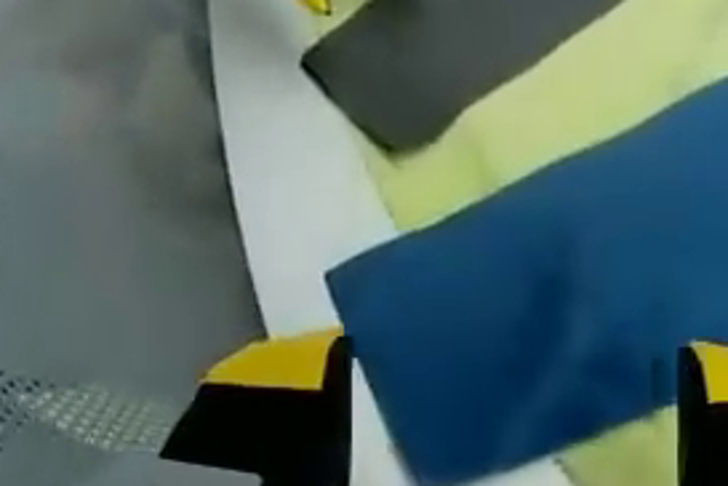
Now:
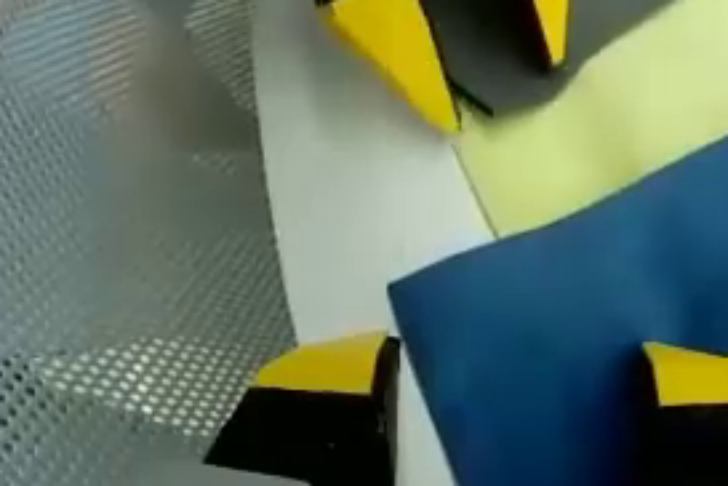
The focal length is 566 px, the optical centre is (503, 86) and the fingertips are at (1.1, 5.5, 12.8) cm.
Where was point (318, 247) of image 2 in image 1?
[272, 247]
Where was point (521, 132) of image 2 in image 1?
[417, 161]
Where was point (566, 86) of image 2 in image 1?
[450, 128]
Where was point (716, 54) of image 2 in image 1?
[569, 94]
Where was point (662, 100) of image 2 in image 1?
[526, 130]
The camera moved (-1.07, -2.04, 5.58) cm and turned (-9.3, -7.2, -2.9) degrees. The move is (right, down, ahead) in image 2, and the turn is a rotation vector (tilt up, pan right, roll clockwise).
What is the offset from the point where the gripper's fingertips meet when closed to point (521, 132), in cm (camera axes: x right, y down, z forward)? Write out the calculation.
In image 1: (417, 161)
Lens distortion: small
Corrected for the turn = (417, 161) rotated by (9.3, 7.2, 2.9) degrees = (488, 66)
Parallax in y = 66 − 132 = -66 px
Pixels from centre = 66 − 86 = -20 px
Depth = (focal length × move down − pixels from centre × move ahead) ÷ parallax = (566 × (-2.04) − (-20) × 5.58) ÷ (-66) = (-1154.64 − (-111.6)) ÷ (-66) = -1043.04 ÷ (-66) = 15.8 cm
Right of the camera = (x − centre x) × depth ÷ focal length = (521 − 503) × 15.8 ÷ 566 = 0.5 cm
Down from the camera = (y − centre y) × depth ÷ focal length = (132 − 86) × 15.8 ÷ 566 = 1.3 cm
From the fingertips = (right, down, depth) − fingertips = (0.5, 1.3, 15.8) − (1.1, 5.5, 12.8) = (-0.6, -4.2, 3.0) cm
Between the fingers? no
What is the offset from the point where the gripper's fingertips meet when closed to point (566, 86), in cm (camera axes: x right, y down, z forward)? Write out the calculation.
In image 1: (450, 128)
Lens distortion: small
Corrected for the turn = (450, 128) rotated by (9.3, 7.2, 2.9) degrees = (522, 35)
Parallax in y = 35 − 86 = -51 px
Pixels from centre = 35 − 86 = -51 px
Depth = (focal length × move down − pixels from centre × move ahead) ÷ parallax = (566 × (-2.04) − (-51) × 5.58) ÷ (-51) = (-1154.64 − (-284.58)) ÷ (-51) = -870.06 ÷ (-51) = 17.1 cm
Right of the camera = (x − centre x) × depth ÷ focal length = (566 − 503) × 17.1 ÷ 566 = 1.9 cm
Down from the camera = (y − centre y) × depth ÷ focal length = (86 − 86) × 17.1 ÷ 566 = 0.0 cm
From the fingertips = (right, down, depth) − fingertips = (1.9, 0.0, 17.1) − (1.1, 5.5, 12.8) = (0.8, -5.5, 4.3) cm
Between the fingers? no
